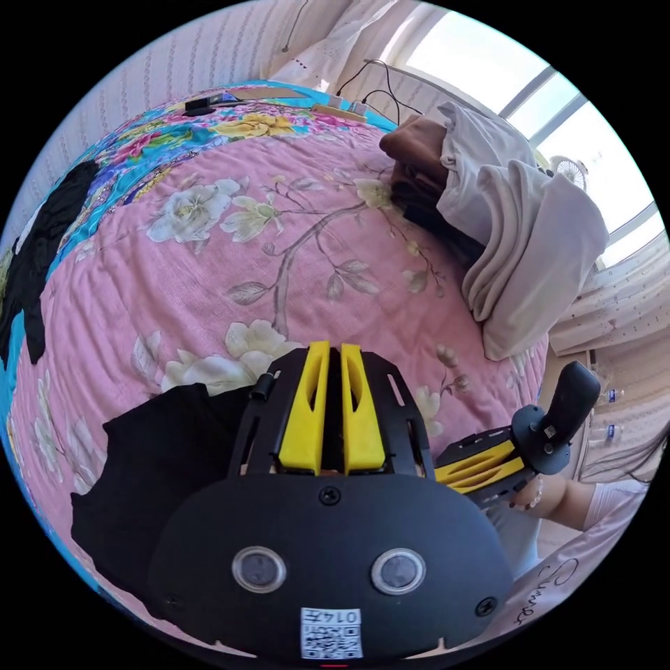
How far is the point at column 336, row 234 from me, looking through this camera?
It's about 26.5 cm away.
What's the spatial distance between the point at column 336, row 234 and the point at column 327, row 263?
Best guess: 5.8 cm.
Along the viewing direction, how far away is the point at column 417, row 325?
Its depth is about 27.6 cm.
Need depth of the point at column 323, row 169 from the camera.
Approximately 30.1 cm.
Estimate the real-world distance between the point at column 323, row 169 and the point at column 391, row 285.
approx 28.4 cm
